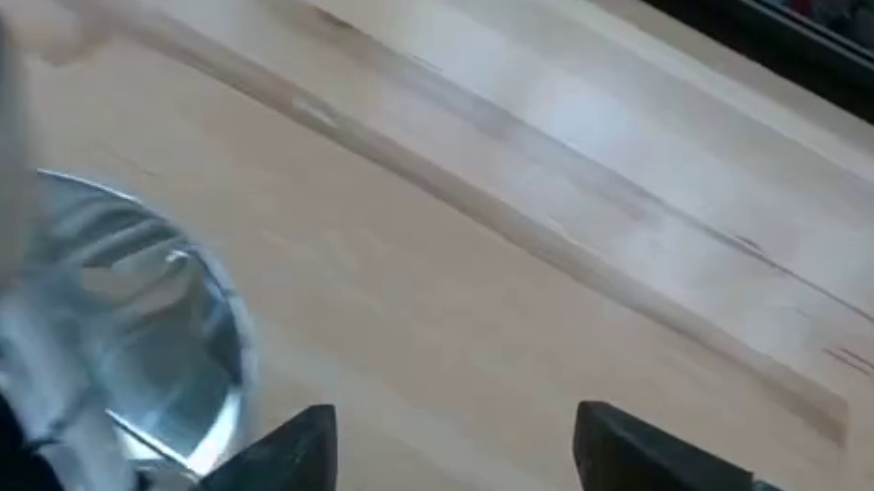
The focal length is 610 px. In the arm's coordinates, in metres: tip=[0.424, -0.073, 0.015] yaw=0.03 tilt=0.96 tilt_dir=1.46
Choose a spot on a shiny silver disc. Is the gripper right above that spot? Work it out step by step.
Shiny silver disc: at (141, 364)
Where the gripper would land: (436, 478)
Gap right in the picture ≈ -0.064 m
Gap up in the picture ≈ 0.018 m
Picture right, in the arm's axes = (cos(yaw), sin(yaw)) = (cos(0.03), sin(0.03)) = (1.000, 0.030)
Picture up, in the arm's axes = (-sin(yaw), cos(yaw)) = (-0.030, 1.000)
Move = gap right × picture right + gap up × picture up = -0.064 × (1.000, 0.030) + 0.018 × (-0.030, 1.000) = (-0.065, 0.016) m
New position = tip + move = (0.424, -0.073) + (-0.065, 0.016) = (0.359, -0.057) m
Distance to move = √((-0.065)² + 0.016²) = 0.067 m
Lined up (within 0.02 m)? 0.067 ≥ 0.02, so no
